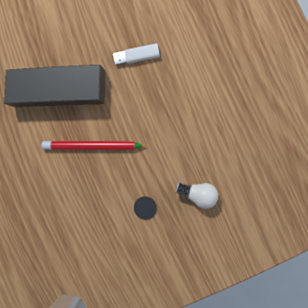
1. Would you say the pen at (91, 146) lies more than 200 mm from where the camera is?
Yes.
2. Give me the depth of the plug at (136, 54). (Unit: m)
About 0.393 m from the camera.
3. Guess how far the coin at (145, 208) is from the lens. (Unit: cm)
39.6 cm from the camera.
